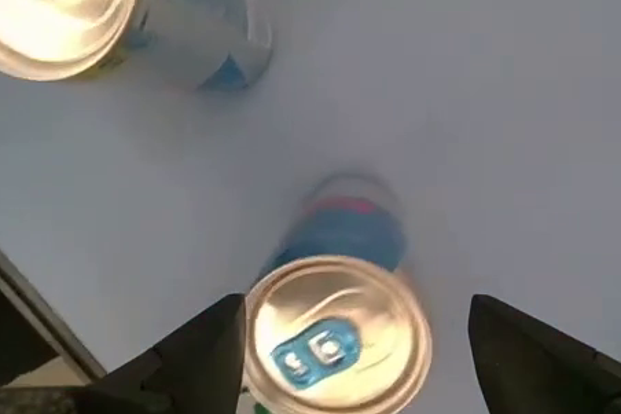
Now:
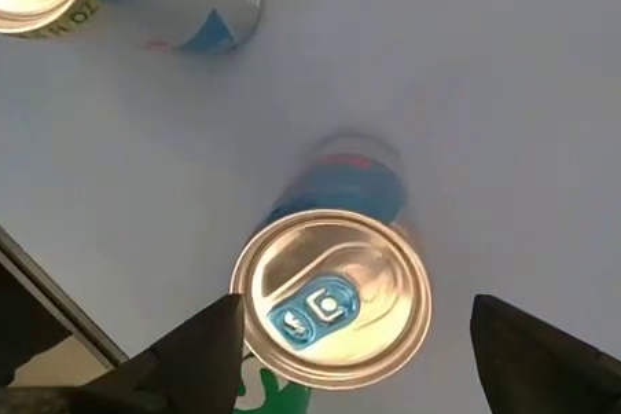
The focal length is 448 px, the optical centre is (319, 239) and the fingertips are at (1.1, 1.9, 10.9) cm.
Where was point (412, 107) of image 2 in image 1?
[412, 153]
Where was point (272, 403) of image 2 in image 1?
out of view
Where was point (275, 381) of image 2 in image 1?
out of view
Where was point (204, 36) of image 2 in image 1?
[217, 77]
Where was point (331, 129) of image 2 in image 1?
[333, 169]
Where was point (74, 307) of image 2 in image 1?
[65, 329]
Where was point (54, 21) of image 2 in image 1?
[84, 70]
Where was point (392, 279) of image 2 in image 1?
[393, 324]
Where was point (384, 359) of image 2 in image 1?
[383, 401]
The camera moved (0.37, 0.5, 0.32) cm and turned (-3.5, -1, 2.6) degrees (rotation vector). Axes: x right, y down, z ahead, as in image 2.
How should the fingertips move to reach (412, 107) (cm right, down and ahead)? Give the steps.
Match in image 1: (412, 153)
Lens distortion: small
With the camera's turn undone = (412, 153) rotated by (3.5, 1, -2.6) degrees = (417, 119)
Shift in y = 119 - 107 = 12 px
Pixels from centre = 119 - 239 = -120 px
Depth = (focal length * move down - pixels from centre * move ahead) / shift = (448 * 0.5 - (-120) * 0.32) / 12 = (224 - (-38.4)) / 12 = 262.4 / 12 = 21.9 cm
Right of the camera = (x - centre x) * depth / focal length = (412 - 319) * 21.9 / 448 = 4.5 cm
Down from the camera = (y - centre y) * depth / focal length = (107 - 239) * 21.9 / 448 = -6.5 cm
From the fingertips = (right, down, depth) - fingertips = (4.5, -6.5, 21.9) - (1.1, 1.9, 10.9) = (3.4, -8.4, 11.0) cm
Would closing now pinch that exact spot? no
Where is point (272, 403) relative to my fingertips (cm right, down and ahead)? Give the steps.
Match in image 1: out of view, so can't triangulate
Depth ≈ 18.1 cm
Right of the camera = (x - centre x) * depth / focal length = (272 - 319) * 18.1 / 448 = -1.9 cm
Down from the camera = (y - centre y) * depth / focal length = (403 - 239) * 18.1 / 448 = 6.6 cm
From the fingertips = (right, down, depth) - fingertips = (-1.9, 6.6, 18.1) - (1.1, 1.9, 10.9) = (-3.0, 4.7, 7.2) cm
Would closing now pinch that exact spot? no
